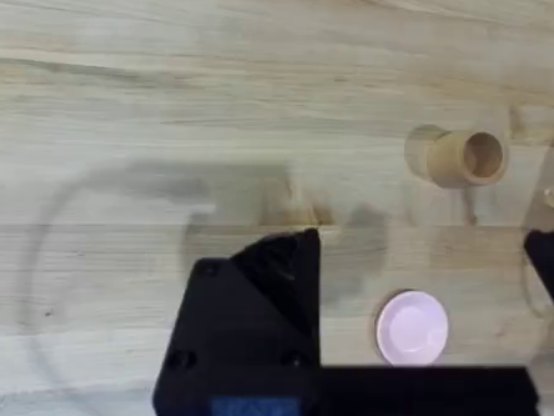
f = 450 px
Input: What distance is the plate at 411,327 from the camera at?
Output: About 45.8 cm.
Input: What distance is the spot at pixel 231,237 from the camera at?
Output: About 43.3 cm.
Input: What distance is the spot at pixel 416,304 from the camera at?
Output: About 45.9 cm.
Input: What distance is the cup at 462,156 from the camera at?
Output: About 41.2 cm.
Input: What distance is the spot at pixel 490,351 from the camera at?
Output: About 48.1 cm.
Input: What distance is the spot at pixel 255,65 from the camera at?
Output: About 43.9 cm.
